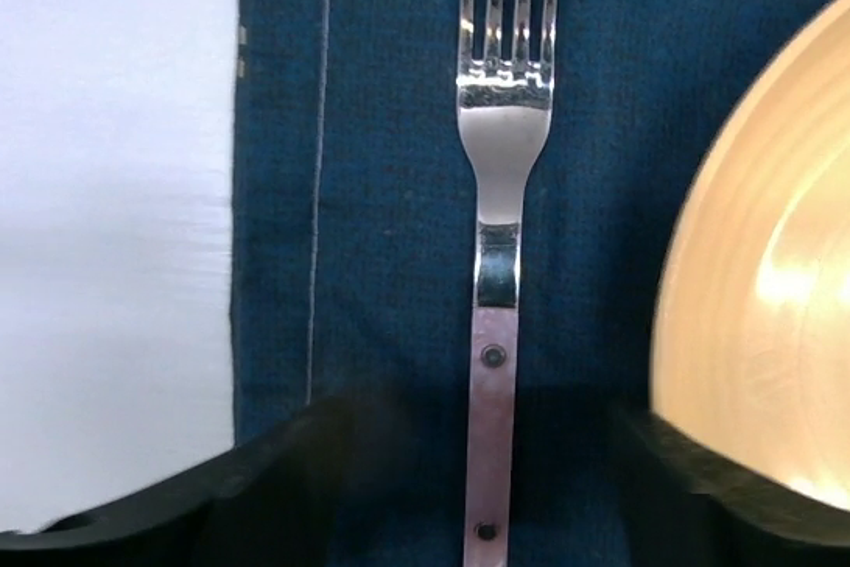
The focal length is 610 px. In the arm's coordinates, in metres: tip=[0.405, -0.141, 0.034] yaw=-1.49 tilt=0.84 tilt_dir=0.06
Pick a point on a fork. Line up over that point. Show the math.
Fork: pixel (503, 92)
Where the gripper would land: (479, 403)
Gap right in the image ~ 0.007 m
Gap up in the image ~ 0.078 m
Image right, in the arm's axes = (cos(yaw), sin(yaw)) = (cos(-1.49), sin(-1.49)) = (0.081, -0.997)
Image up, in the arm's axes = (-sin(yaw), cos(yaw)) = (0.997, 0.081)
Move = gap right * image right + gap up * image up = 0.007 * (0.081, -0.997) + 0.078 * (0.997, 0.081) = (0.078, -0.001) m
New position = tip + move = (0.405, -0.141) + (0.078, -0.001) = (0.483, -0.142) m
Distance to move = sqrt(0.078**2 + (-0.001)**2) = 0.078 m
Lined up before moving (within 0.02 m)? 0.078 >= 0.02, so no
